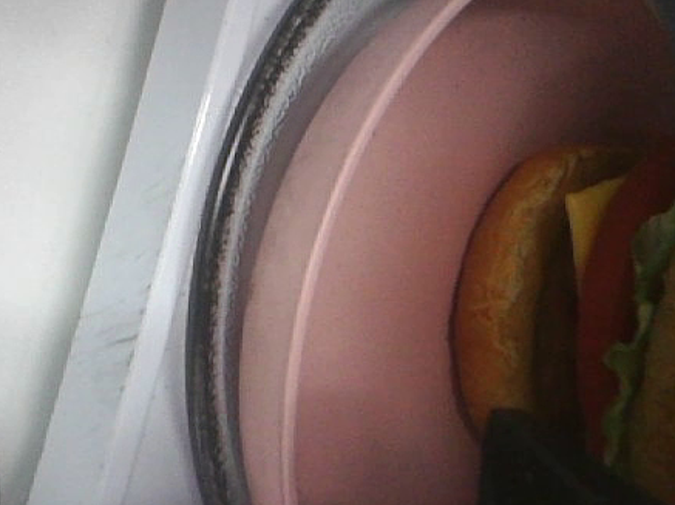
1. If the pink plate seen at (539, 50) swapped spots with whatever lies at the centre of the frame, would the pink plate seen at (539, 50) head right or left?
Left.
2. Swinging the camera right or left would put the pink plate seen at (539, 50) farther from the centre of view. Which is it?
Left.
